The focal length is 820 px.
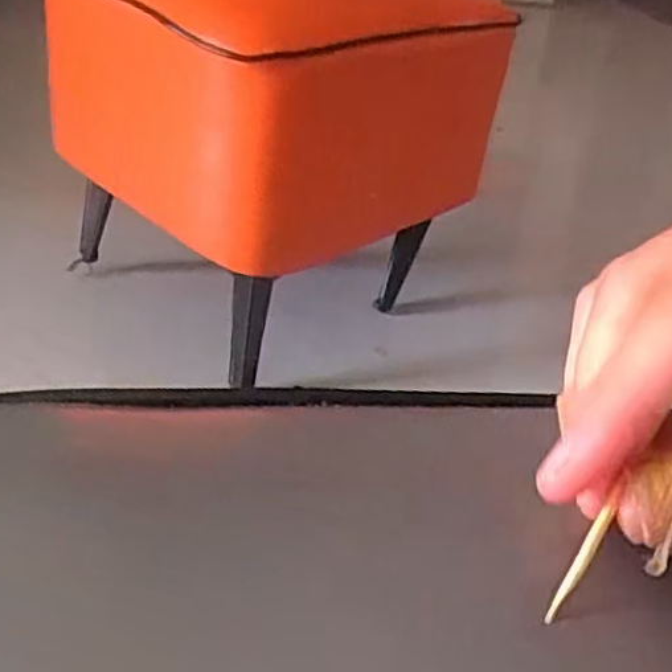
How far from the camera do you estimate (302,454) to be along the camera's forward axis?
0.726ft

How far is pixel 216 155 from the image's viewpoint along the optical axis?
1.676 ft

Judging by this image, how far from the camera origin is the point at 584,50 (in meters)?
1.72

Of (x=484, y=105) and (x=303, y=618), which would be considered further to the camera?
(x=484, y=105)

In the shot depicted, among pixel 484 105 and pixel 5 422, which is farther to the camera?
pixel 484 105

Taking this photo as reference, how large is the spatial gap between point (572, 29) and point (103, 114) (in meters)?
1.37

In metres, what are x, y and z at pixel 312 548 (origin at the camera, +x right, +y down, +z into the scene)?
(-0.006, 0.055, 0.220)

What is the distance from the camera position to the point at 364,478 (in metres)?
0.22

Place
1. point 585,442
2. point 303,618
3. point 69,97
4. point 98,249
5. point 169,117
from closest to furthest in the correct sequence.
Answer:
1. point 585,442
2. point 303,618
3. point 169,117
4. point 69,97
5. point 98,249

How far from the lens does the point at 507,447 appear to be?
0.720 feet

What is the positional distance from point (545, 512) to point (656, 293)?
85 millimetres

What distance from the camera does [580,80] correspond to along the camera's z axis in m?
1.75

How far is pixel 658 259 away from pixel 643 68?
1.75 meters

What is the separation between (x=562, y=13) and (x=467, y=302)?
1145 millimetres

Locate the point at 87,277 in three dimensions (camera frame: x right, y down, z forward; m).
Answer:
(-0.228, -0.054, 0.761)

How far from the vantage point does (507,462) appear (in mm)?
219

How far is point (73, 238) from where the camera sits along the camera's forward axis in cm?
77.4

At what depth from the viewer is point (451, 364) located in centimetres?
72.5

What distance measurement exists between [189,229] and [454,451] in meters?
0.38

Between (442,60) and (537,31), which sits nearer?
(442,60)

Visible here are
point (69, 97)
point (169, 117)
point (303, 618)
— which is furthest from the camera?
point (69, 97)

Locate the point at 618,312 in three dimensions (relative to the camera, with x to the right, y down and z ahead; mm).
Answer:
(54, -4, 157)

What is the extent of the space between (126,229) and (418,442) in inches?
22.34
